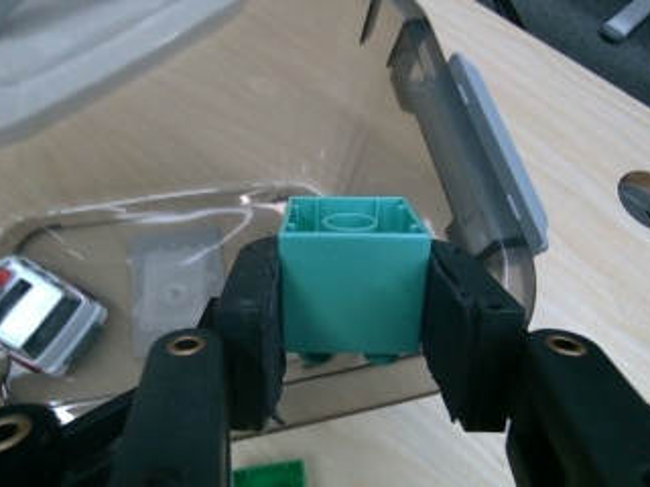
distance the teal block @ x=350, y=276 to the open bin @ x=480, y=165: 74 mm
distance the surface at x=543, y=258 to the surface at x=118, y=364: 255 mm
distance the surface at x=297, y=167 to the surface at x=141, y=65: 133 mm
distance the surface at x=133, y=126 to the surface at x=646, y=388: 348 mm
